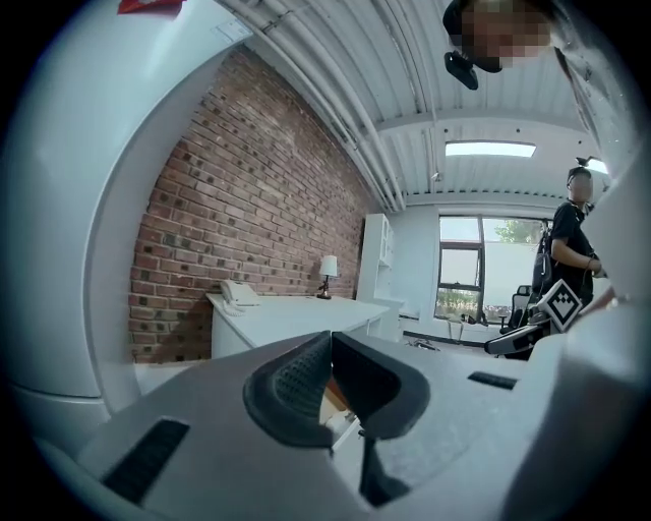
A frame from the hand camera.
What is the depth separation between the spot at pixel (x=386, y=172) and the spot at pixel (x=455, y=227), the farther of the two? 0.61 m
Check which of the spot at pixel (x=467, y=253) and the spot at pixel (x=345, y=206) is farther from the camera. the spot at pixel (x=467, y=253)
The spot at pixel (x=467, y=253) to the spot at pixel (x=345, y=206), how far? 2.82 m
Let me check the distance from the spot at pixel (x=413, y=156) to the spot at pixel (x=455, y=227). 1.82 m
I want to know how far the spot at pixel (x=413, y=156) is from the camera. 1.93 m
Between the spot at pixel (x=352, y=280) and the spot at pixel (x=386, y=172), what's the distance? 1.70 m
